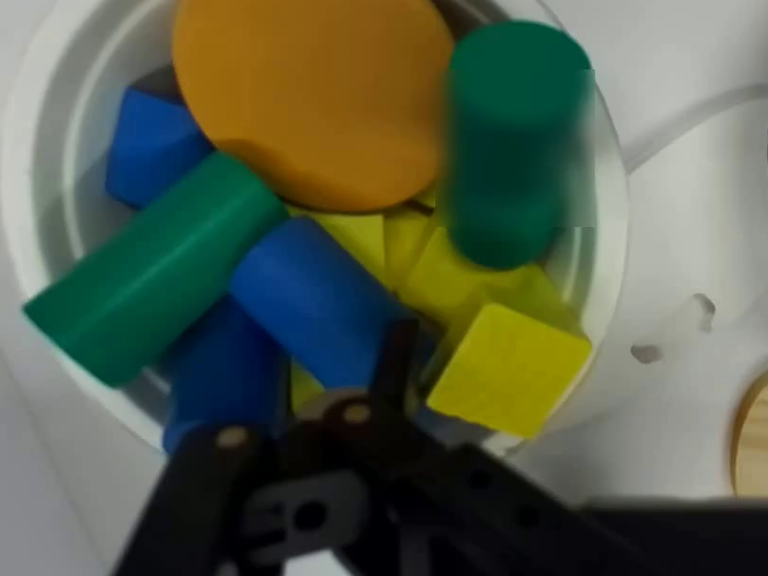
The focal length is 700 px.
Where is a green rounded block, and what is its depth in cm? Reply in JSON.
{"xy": [113, 313], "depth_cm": 16.8}
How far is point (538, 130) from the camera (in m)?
0.134
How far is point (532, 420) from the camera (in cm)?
16.5
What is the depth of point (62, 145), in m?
0.175
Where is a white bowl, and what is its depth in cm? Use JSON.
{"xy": [101, 44], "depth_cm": 16.8}
